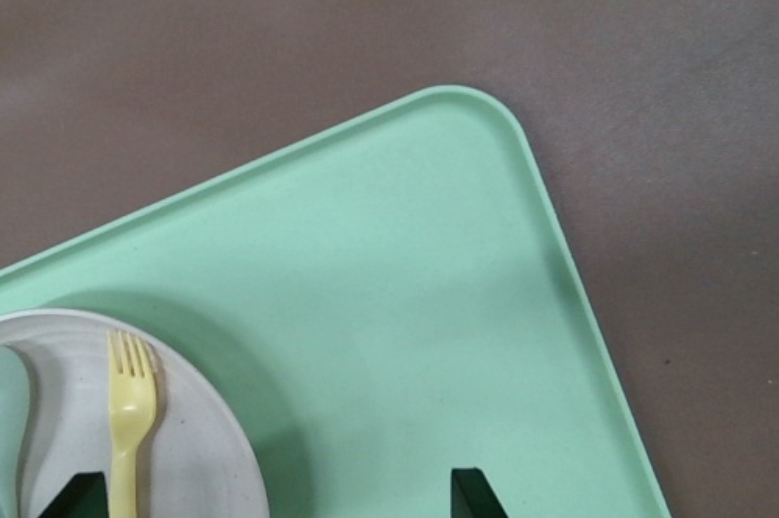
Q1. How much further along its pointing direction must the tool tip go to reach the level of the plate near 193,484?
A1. ~0.121 metres

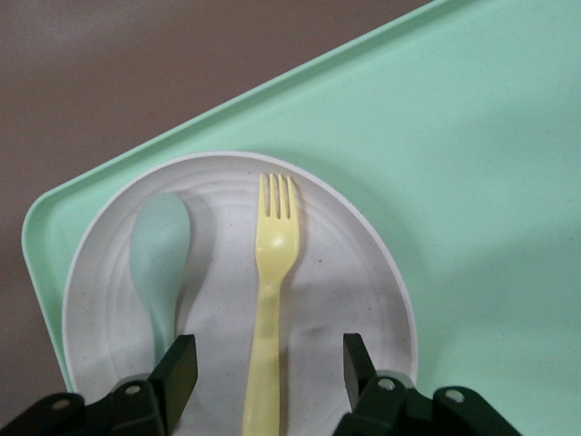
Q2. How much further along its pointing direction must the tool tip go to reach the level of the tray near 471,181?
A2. ~0.023 metres

